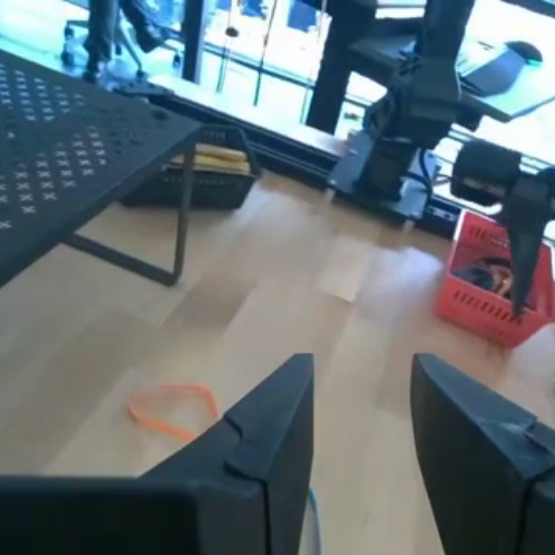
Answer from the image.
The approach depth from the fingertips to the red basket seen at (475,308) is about 36.9 cm.
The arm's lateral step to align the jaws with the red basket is 14.7 cm right.
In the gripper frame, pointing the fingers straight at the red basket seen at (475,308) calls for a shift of 14.7 cm right and 13.4 cm down.
